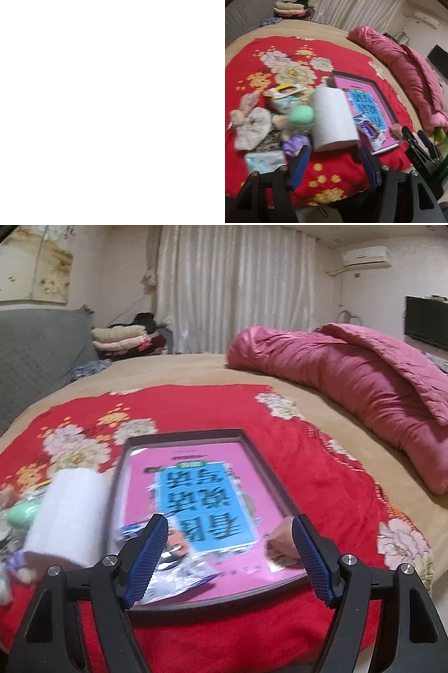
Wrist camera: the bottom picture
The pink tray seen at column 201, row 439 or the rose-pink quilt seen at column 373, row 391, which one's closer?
the pink tray
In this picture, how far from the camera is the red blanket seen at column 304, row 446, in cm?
41.9 centimeters
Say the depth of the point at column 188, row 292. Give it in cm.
216.3 centimeters
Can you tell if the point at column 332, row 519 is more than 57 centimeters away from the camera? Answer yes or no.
no
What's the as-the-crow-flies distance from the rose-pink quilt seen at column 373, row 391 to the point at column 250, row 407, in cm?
37.4 centimeters
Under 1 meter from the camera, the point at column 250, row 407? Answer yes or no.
yes
